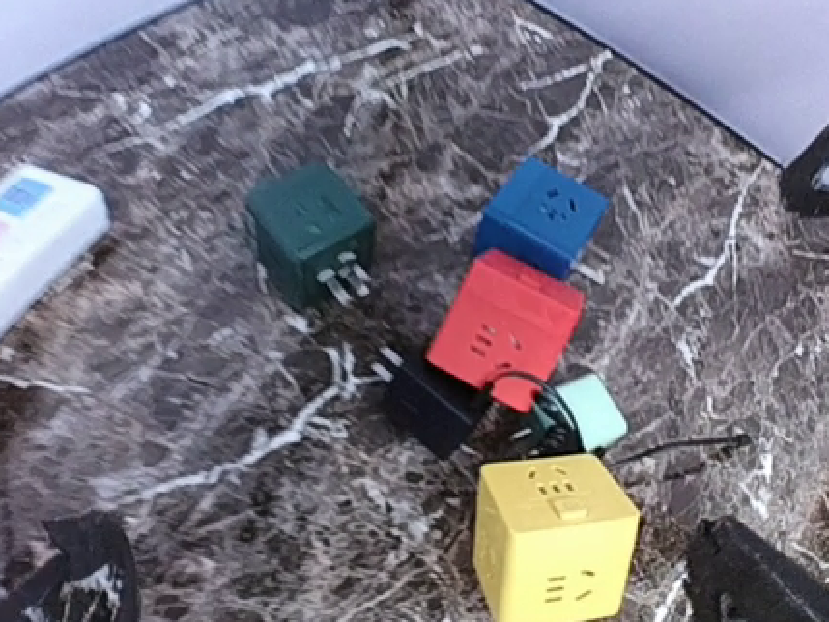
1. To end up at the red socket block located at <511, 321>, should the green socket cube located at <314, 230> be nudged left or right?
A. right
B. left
A
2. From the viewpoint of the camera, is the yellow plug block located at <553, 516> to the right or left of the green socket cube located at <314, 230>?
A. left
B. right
B
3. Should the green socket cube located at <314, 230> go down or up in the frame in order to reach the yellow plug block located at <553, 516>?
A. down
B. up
A
